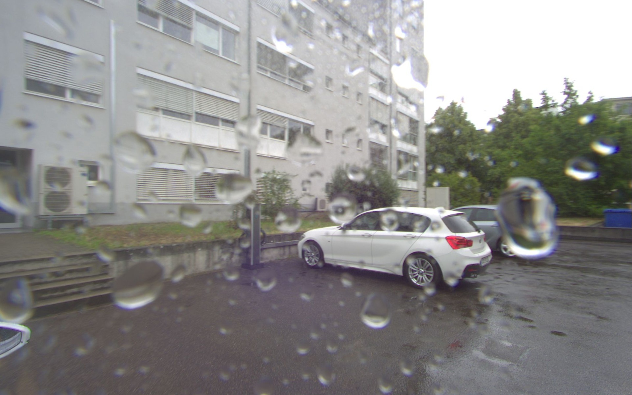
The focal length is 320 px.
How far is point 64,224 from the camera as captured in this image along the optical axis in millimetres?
9476

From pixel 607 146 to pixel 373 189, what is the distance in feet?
47.4

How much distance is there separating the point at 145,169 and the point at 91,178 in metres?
1.64

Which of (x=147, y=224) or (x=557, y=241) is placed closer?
(x=147, y=224)

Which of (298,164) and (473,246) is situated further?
(298,164)

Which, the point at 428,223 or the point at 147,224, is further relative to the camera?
the point at 147,224

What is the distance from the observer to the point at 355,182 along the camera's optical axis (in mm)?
13813

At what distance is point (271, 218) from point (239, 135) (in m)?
3.98

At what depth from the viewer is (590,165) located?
63.3 ft

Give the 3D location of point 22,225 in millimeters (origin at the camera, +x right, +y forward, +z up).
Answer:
(-9115, 10028, -648)

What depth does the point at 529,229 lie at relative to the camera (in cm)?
910

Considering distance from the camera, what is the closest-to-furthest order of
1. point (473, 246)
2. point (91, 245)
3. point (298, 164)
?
point (473, 246) → point (91, 245) → point (298, 164)

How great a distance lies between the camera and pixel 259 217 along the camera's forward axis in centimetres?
748

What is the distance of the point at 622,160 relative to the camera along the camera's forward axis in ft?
60.1

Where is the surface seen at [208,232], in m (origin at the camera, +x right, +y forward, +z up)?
(-2.82, 8.42, -0.72)

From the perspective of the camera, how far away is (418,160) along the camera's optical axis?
29.7 meters

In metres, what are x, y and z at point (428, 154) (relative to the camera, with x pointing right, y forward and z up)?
(12.84, 37.19, 5.40)

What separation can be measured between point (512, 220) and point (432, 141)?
1253 inches

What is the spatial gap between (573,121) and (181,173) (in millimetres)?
21803

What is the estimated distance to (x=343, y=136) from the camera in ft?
68.7

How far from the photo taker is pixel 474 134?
124 ft

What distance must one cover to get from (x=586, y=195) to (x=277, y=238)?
20040mm

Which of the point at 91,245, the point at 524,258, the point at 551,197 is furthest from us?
the point at 551,197
